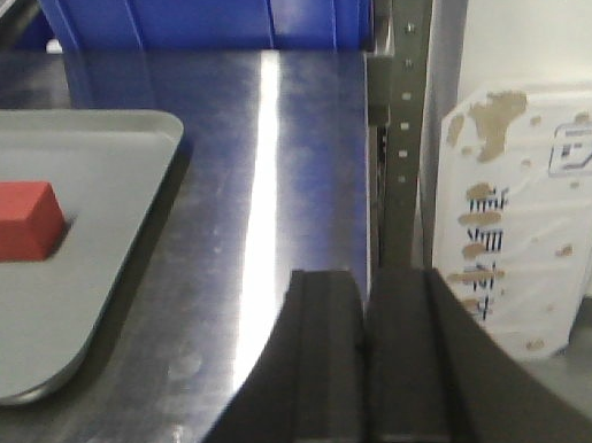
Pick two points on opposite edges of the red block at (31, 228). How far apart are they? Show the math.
Physical span ≈ 4.5 cm
Edge pixels: (31, 181), (31, 259)
Span in pixels = 259 − 181 = 78 px
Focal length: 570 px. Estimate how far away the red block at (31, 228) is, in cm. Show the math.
Distance from the camera = focal length × physical span / span in pixels = 570 × 4.5 / 78 = 32.9 cm
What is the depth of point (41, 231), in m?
0.327
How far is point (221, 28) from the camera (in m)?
0.561
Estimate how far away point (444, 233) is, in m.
0.917
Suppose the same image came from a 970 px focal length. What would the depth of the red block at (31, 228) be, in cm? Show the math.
Distance from the camera = focal length × physical span / span in pixels = 970 × 4.5 / 78 = 56.0 cm
